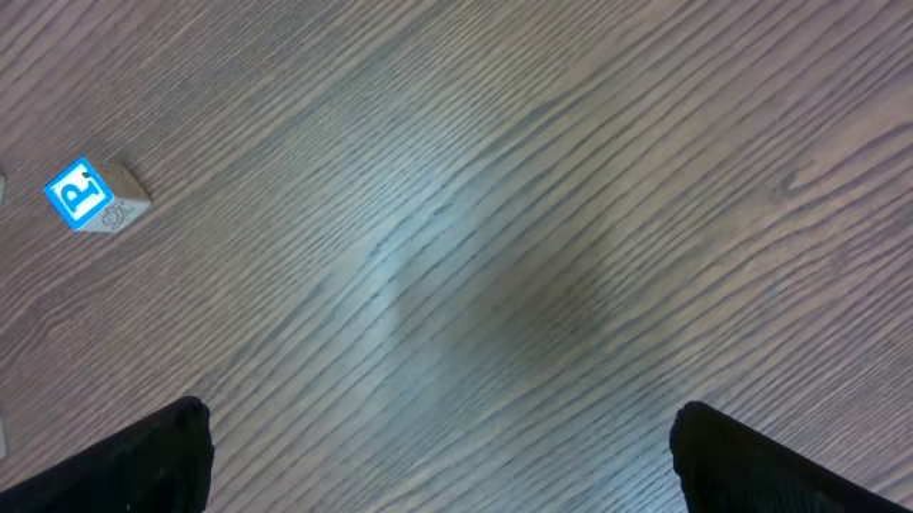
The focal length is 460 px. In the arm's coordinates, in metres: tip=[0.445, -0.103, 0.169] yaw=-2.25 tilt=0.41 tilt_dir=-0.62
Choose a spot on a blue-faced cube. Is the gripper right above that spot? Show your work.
Blue-faced cube: at (96, 194)
Going straight down, the gripper lands at: (462, 309)
Error right in the image ≈ -0.198 m
Error up in the image ≈ 0.064 m
Image right, in the arm's axes = (cos(yaw), sin(yaw)) = (cos(-2.25), sin(-2.25)) = (-0.628, -0.778)
Image up, in the arm's axes = (-sin(yaw), cos(yaw)) = (0.778, -0.628)
Move = error right · image right + error up · image up = -0.198 · (-0.628, -0.778) + 0.064 · (0.778, -0.628) = (0.174, 0.114) m
New position = tip + move = (0.445, -0.103) + (0.174, 0.114) = (0.619, 0.011) m
Distance to move = √(0.174² + 0.114²) = 0.208 m
Lined up (within 0.02 m)? 0.208 ≥ 0.02, so no
